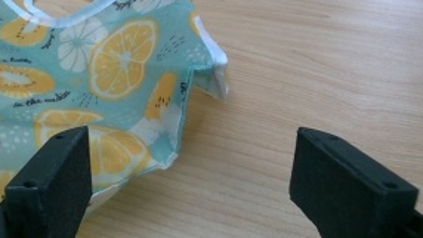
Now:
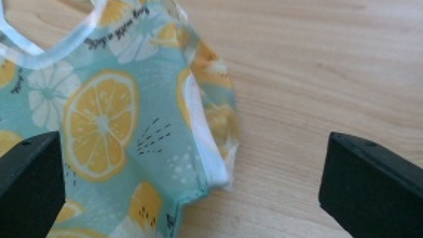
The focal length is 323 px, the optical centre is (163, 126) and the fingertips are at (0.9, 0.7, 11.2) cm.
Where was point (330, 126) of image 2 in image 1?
[302, 90]
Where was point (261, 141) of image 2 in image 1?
[246, 98]
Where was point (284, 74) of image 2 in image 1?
[266, 55]
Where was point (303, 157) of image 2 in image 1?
[280, 110]
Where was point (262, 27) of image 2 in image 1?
[248, 24]
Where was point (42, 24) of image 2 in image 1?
[65, 12]
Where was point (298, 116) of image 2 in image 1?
[276, 83]
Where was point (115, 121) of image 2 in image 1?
[137, 51]
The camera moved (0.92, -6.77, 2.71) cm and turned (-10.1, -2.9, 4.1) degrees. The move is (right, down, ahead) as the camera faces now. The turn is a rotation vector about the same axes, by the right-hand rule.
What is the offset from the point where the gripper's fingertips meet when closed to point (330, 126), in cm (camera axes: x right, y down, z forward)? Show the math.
In image 1: (302, 90)
Lens distortion: small
Corrected for the turn = (302, 90) rotated by (10.1, 2.9, -4.1) degrees = (323, 18)
Disparity in y = 18 - 126 = -108 px
Pixels from centre = 18 - 126 = -108 px
Depth = (focal length * move down - pixels from centre * move ahead) / disparity = (323 * (-6.77) - (-108) * 2.71) / (-108) = (-2186.71 - (-292.68)) / (-108) = -1894.03 / (-108) = 17.5 cm
Right of the camera = (x - centre x) * depth / focal length = (330 - 163) * 17.5 / 323 = 9.0 cm
Down from the camera = (y - centre y) * depth / focal length = (126 - 126) * 17.5 / 323 = 0.0 cm
Offset = (right, down, depth) - fingertips = (9.0, 0.0, 17.5) - (0.9, 0.7, 11.2) = (8.1, -0.7, 6.3) cm
Between the fingers? no
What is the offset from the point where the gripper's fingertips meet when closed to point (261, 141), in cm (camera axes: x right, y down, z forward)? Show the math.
In image 1: (246, 98)
Lens distortion: small
Corrected for the turn = (246, 98) rotated by (10.1, 2.9, -4.1) degrees = (262, 31)
Disparity in y = 31 - 141 = -110 px
Pixels from centre = 31 - 126 = -95 px
Depth = (focal length * move down - pixels from centre * move ahead) / disparity = (323 * (-6.77) - (-95) * 2.71) / (-110) = (-2186.71 - (-257.45)) / (-110) = -1929.26 / (-110) = 17.5 cm
Right of the camera = (x - centre x) * depth / focal length = (261 - 163) * 17.5 / 323 = 5.3 cm
Down from the camera = (y - centre y) * depth / focal length = (141 - 126) * 17.5 / 323 = 0.8 cm
Offset = (right, down, depth) - fingertips = (5.3, 0.8, 17.5) - (0.9, 0.7, 11.2) = (4.4, 0.1, 6.3) cm
Between the fingers? no
